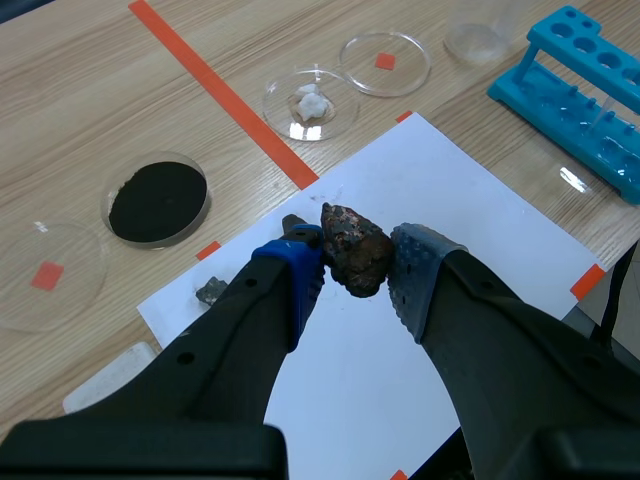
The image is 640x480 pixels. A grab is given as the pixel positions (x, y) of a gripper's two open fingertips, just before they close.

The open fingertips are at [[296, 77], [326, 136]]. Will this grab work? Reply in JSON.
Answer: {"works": true}

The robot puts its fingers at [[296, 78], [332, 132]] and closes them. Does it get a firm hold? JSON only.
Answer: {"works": true}

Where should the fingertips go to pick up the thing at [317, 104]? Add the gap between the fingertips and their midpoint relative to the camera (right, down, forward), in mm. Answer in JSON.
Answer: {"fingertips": [[291, 79], [331, 134]], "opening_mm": 81, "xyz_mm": [-12, -135, 373]}

